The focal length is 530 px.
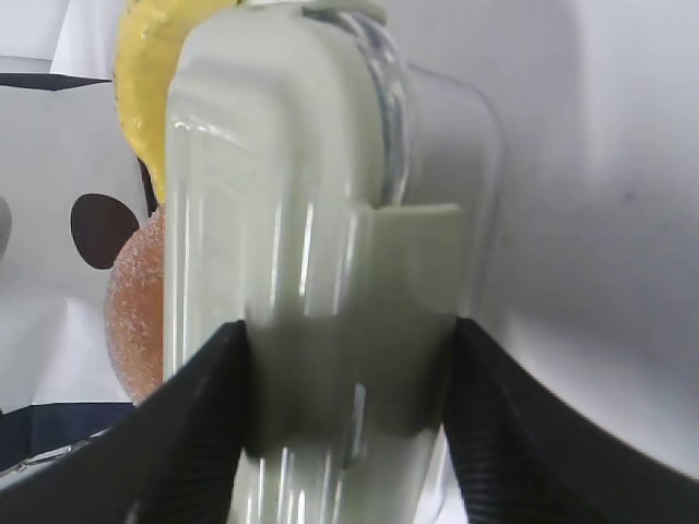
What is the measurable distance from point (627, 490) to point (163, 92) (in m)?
0.310

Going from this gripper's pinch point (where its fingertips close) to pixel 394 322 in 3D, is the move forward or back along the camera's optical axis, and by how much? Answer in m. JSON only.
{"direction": "back", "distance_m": 0.025}

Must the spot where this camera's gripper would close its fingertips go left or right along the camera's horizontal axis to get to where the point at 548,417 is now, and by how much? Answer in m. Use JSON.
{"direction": "right", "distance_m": 0.030}

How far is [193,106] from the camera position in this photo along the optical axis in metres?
0.122

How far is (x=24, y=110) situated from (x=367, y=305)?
0.369m

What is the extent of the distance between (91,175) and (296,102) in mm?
323

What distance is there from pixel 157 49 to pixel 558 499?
28.5 centimetres

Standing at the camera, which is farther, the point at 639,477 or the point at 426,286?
the point at 426,286

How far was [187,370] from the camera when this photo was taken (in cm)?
9.3

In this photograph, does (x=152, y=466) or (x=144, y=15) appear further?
(x=144, y=15)

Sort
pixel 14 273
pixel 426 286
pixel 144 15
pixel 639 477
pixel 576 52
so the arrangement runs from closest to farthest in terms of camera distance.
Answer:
pixel 639 477, pixel 426 286, pixel 576 52, pixel 144 15, pixel 14 273

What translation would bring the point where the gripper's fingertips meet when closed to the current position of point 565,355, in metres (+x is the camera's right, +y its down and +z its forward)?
(0.052, 0.002, 0.008)

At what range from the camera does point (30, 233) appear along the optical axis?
0.331m

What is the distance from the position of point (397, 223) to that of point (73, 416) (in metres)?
0.320

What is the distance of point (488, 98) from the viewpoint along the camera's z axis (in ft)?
0.469

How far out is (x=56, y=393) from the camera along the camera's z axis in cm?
32.6

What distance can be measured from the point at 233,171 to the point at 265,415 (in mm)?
51

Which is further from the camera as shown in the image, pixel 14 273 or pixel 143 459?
pixel 14 273

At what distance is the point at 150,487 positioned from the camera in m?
0.062

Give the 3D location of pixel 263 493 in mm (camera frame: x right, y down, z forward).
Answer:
(-19, 54, 115)

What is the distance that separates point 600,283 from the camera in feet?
0.396

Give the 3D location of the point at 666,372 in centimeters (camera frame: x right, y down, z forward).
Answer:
(6.4, 2.7, 11.1)

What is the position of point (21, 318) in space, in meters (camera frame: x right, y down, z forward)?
(-0.191, 0.044, 0.313)

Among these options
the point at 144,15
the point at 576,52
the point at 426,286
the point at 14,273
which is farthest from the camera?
the point at 14,273

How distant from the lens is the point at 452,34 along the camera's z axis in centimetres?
15.2

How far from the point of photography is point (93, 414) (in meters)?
0.337

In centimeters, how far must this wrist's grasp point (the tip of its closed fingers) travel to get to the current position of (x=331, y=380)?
2.5
